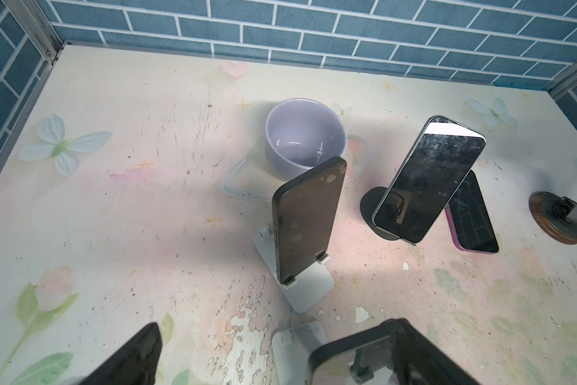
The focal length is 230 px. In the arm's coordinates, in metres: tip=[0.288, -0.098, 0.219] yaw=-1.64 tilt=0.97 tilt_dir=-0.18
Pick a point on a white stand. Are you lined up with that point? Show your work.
White stand: pixel (312, 284)
Going straight down, the gripper lands at: (243, 332)
Error right in the picture: about 0.086 m
Error up in the picture: about 0.051 m
Picture right, in the arm's axes = (cos(yaw), sin(yaw)) = (cos(-1.64), sin(-1.64)) = (-0.069, -0.998)
Picture up, in the arm's axes = (-sin(yaw), cos(yaw)) = (0.998, -0.069)
Move = error right * picture right + error up * picture up = 0.086 * (-0.069, -0.998) + 0.051 * (0.998, -0.069) = (0.045, -0.089) m
Goal = tip + move = (0.288, -0.098) + (0.045, -0.089) = (0.333, -0.187) m
Length of the move = sqrt(0.045^2 + (-0.089)^2) = 0.100 m
Lined up (within 0.02 m)? 0.100 >= 0.02, so no
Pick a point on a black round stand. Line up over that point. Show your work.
Black round stand: pixel (371, 198)
Going straight down, the gripper lands at: (243, 332)
Error right in the picture: about 0.199 m
Error up in the picture: about 0.180 m
Picture right, in the arm's axes = (cos(yaw), sin(yaw)) = (cos(-1.64), sin(-1.64)) = (-0.069, -0.998)
Picture up, in the arm's axes = (-sin(yaw), cos(yaw)) = (0.998, -0.069)
Move = error right * picture right + error up * picture up = 0.199 * (-0.069, -0.998) + 0.180 * (0.998, -0.069) = (0.166, -0.211) m
Goal = tip + move = (0.288, -0.098) + (0.166, -0.211) = (0.454, -0.309) m
Length of the move = sqrt(0.166^2 + (-0.211)^2) = 0.268 m
Lined up before the move (within 0.02 m)? 0.268 >= 0.02, so no
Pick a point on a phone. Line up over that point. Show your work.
Phone: pixel (448, 147)
Going straight down, the gripper lands at: (243, 332)
Error right in the picture: about 0.227 m
Error up in the picture: about 0.181 m
Picture right, in the arm's axes = (cos(yaw), sin(yaw)) = (cos(-1.64), sin(-1.64)) = (-0.069, -0.998)
Picture up, in the arm's axes = (-sin(yaw), cos(yaw)) = (0.998, -0.069)
Move = error right * picture right + error up * picture up = 0.227 * (-0.069, -0.998) + 0.181 * (0.998, -0.069) = (0.165, -0.239) m
Goal = tip + move = (0.288, -0.098) + (0.165, -0.239) = (0.453, -0.337) m
Length of the move = sqrt(0.165^2 + (-0.239)^2) = 0.290 m
Lined up before the move (within 0.02 m)? 0.290 >= 0.02, so no
